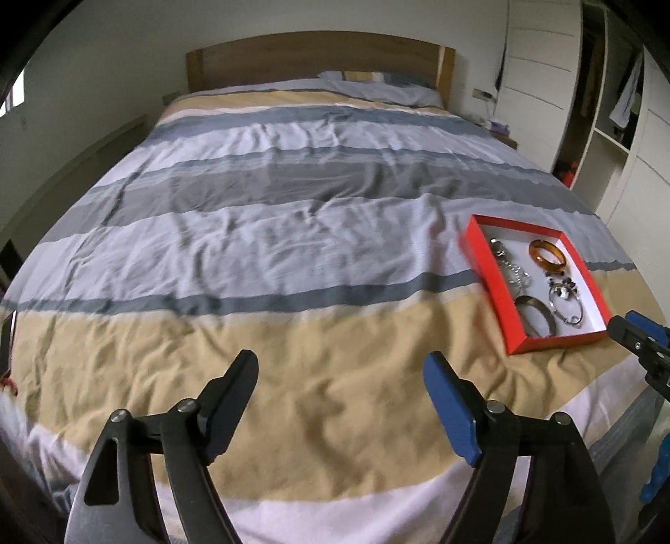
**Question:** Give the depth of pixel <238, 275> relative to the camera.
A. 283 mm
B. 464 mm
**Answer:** A

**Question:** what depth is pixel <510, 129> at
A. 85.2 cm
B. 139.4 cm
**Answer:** B

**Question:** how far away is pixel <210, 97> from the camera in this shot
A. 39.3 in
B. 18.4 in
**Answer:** A

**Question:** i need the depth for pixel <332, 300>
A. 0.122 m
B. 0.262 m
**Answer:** B

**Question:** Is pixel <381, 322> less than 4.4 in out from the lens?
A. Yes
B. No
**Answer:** B

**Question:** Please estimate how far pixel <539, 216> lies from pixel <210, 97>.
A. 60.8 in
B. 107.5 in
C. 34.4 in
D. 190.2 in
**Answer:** A

